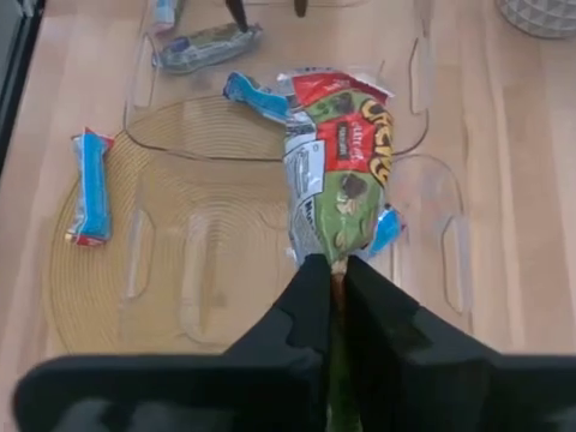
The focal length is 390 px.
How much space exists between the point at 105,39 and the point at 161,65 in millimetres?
99

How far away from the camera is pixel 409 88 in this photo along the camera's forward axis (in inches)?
17.35

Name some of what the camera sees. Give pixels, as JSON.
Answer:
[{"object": "red-and-green bar", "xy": [335, 162]}]

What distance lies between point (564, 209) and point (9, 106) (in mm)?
643

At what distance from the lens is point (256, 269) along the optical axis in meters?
0.393

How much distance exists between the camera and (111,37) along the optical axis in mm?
485

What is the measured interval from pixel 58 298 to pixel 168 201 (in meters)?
0.150

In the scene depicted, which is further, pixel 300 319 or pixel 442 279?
pixel 442 279

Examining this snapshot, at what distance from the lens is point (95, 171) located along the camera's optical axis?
41.2cm

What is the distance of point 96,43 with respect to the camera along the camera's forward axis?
485 millimetres

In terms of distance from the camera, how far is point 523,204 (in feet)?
1.313

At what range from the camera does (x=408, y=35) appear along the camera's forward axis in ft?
1.508

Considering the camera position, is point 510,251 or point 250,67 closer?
point 510,251

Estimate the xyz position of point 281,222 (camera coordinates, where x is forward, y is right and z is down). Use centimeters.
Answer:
(40.5, -0.7, 0.7)

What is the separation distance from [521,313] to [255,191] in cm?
29.5

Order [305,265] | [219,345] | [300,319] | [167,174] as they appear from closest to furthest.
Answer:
1. [300,319]
2. [305,265]
3. [219,345]
4. [167,174]

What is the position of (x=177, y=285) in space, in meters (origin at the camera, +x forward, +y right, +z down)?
(0.394, -0.113, 0.070)

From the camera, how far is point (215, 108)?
1.463 feet
